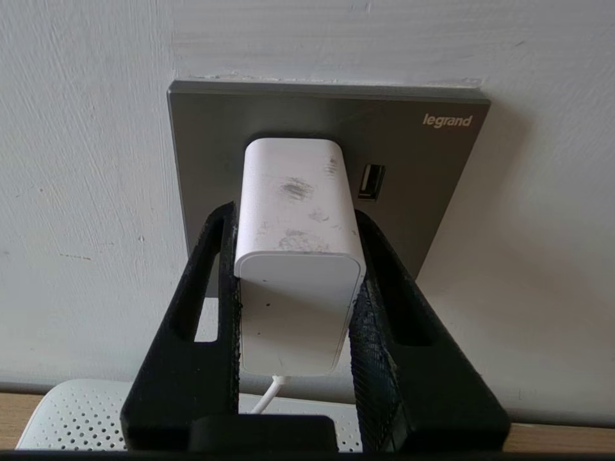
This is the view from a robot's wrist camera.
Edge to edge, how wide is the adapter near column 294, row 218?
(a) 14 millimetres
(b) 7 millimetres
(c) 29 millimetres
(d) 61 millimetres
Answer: c
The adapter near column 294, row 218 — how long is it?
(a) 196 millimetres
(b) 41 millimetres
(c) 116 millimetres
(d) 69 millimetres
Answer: d
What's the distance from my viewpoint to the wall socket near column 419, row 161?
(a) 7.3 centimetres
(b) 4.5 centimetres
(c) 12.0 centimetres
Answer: c
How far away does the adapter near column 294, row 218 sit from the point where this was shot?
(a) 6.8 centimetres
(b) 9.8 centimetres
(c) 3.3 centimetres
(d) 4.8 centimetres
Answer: b
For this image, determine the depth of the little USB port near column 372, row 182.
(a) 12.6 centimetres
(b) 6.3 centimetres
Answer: a
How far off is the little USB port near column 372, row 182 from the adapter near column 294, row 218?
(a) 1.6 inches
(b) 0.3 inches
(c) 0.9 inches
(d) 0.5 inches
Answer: a
